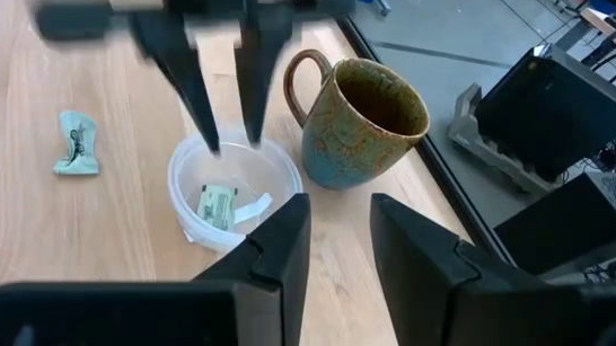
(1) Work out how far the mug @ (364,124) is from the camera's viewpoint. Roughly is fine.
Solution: The camera is 11 in from the mug @ (364,124).
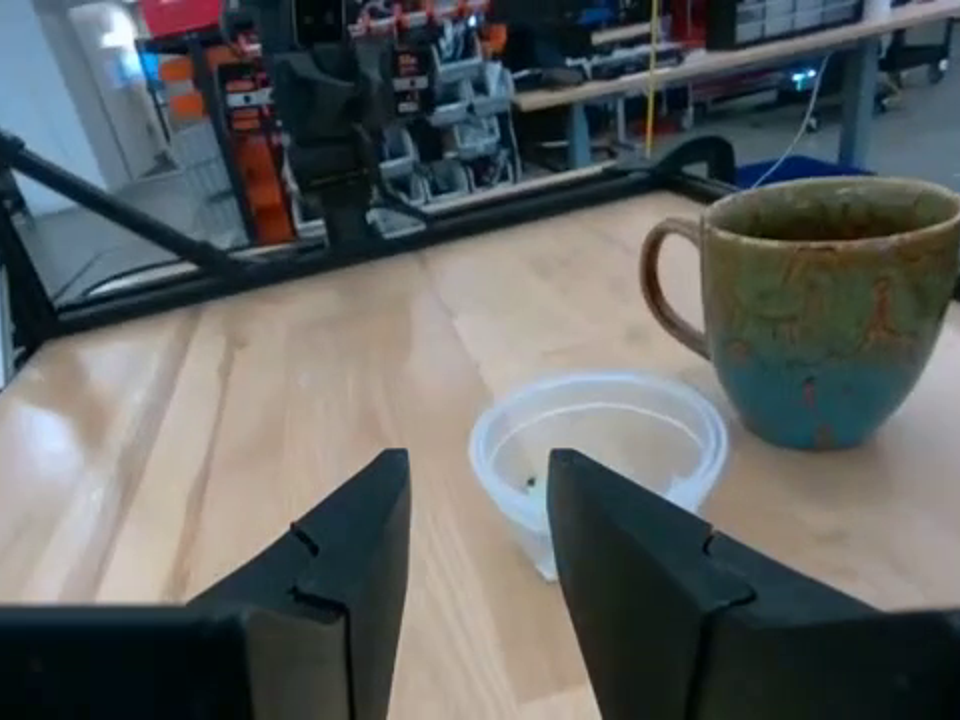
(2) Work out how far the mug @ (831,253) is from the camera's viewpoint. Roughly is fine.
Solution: The camera is 10 in from the mug @ (831,253).
